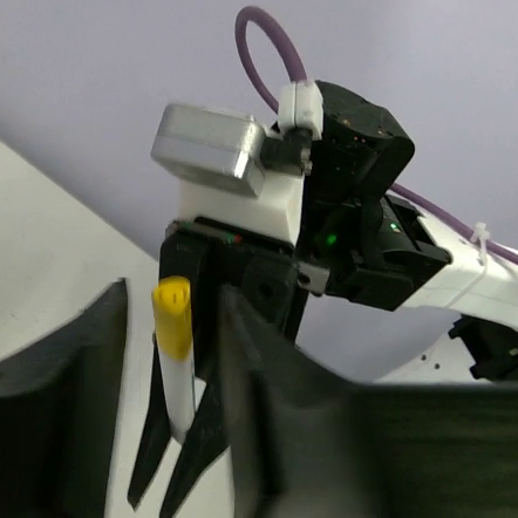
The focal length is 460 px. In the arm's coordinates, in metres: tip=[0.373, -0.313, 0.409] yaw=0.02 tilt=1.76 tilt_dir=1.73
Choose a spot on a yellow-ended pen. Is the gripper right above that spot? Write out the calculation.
Yellow-ended pen: at (170, 298)
Spot straight below the gripper: (175, 294)
Error right in the picture ~ -0.004 m
Error up in the picture ~ -0.008 m
Picture right, in the arm's axes = (cos(yaw), sin(yaw)) = (cos(0.02), sin(0.02)) = (1.000, 0.020)
Picture up, in the arm's axes = (-sin(yaw), cos(yaw)) = (-0.020, 1.000)
Move = error right * picture right + error up * picture up = -0.004 * (1.000, 0.020) + (-0.008) * (-0.020, 1.000) = (-0.004, -0.008) m
Target = tip + move = (0.373, -0.313) + (-0.004, -0.008) = (0.369, -0.321) m
Length of the move = sqrt((-0.004)**2 + (-0.008)**2) = 0.009 m
Lined up (within 0.02 m)? 0.009 < 0.02, so yes
